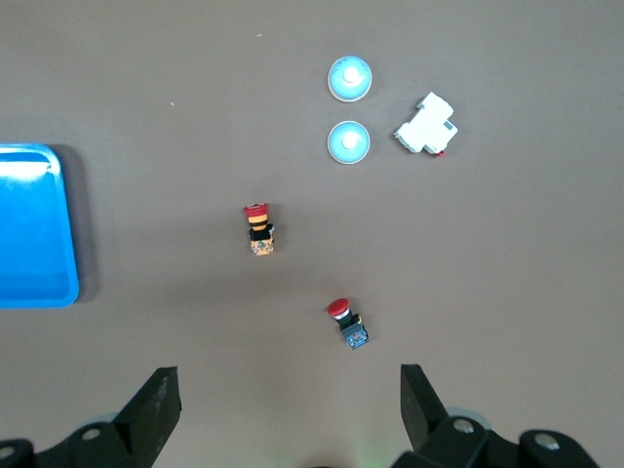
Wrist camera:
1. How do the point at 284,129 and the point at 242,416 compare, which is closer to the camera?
point at 284,129
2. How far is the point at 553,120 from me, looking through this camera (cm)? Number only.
55.9
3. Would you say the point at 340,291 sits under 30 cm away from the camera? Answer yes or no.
No
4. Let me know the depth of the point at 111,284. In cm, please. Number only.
63.8
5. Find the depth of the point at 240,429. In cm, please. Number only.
68.5
